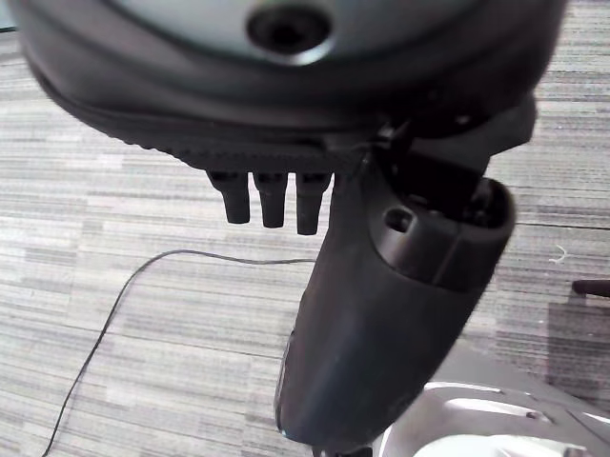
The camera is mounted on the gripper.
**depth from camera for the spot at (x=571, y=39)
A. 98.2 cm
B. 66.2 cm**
B.

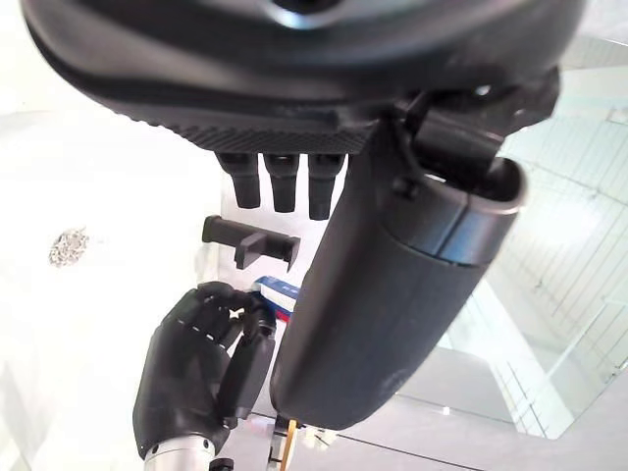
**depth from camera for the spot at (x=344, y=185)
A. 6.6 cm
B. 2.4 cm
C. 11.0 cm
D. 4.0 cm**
A.

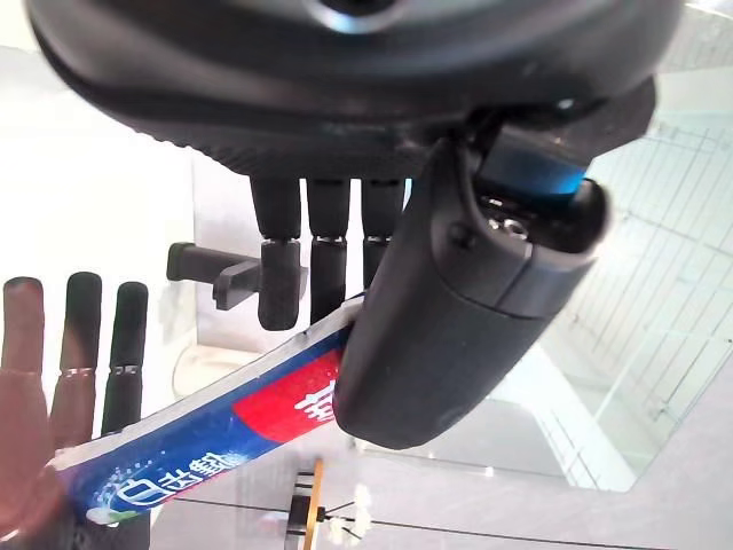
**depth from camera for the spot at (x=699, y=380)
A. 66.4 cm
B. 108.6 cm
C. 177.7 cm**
A.

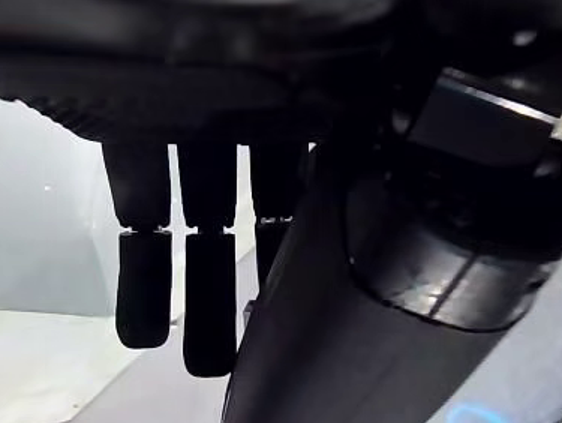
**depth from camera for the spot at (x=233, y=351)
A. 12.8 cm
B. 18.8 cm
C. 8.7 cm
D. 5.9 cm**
A.

